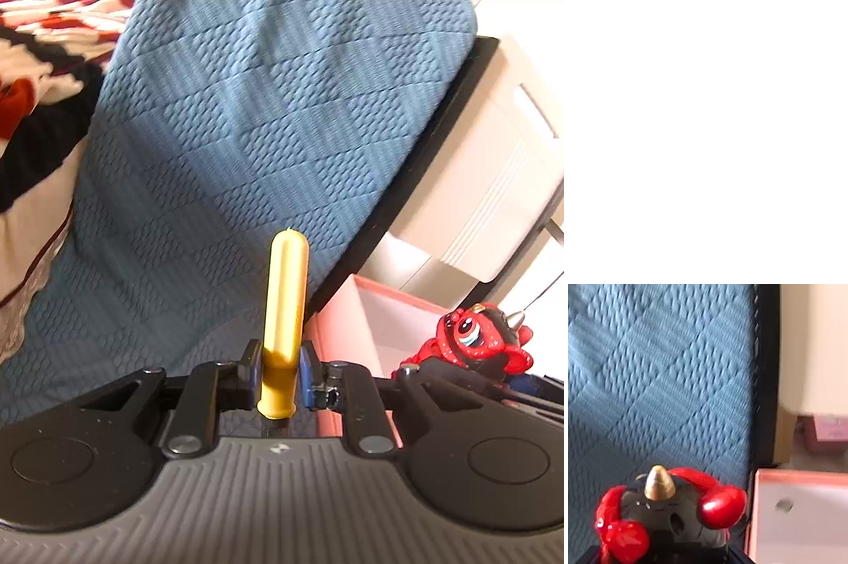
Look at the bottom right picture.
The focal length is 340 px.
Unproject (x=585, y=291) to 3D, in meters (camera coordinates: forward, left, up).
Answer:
(0.367, 0.139, 0.161)

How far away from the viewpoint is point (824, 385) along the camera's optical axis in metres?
0.371

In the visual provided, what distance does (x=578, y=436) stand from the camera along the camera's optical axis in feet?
1.484

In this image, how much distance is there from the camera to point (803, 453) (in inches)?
50.14

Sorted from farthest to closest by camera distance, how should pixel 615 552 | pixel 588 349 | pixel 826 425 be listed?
pixel 826 425 → pixel 588 349 → pixel 615 552

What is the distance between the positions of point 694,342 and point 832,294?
0.161 metres

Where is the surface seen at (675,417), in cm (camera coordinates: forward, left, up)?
(41.6, 3.9, 0.9)

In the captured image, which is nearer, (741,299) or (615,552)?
(615,552)

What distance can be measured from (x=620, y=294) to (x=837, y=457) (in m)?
1.148

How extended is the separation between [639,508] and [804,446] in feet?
4.093

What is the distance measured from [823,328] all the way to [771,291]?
68mm

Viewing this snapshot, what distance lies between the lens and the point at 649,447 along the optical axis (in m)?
0.441

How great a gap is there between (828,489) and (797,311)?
0.207 meters

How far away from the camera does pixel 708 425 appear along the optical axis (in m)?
0.411

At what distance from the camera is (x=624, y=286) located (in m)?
0.358

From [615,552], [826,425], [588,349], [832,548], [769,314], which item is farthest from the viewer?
[826,425]

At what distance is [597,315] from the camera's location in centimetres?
37.9

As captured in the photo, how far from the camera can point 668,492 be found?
119mm

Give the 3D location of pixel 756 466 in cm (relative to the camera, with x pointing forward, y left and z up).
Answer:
(40.9, -5.9, -5.0)

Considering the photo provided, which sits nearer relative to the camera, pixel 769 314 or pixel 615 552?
pixel 615 552

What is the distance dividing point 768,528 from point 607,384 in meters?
0.275

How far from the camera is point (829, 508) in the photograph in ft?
1.330
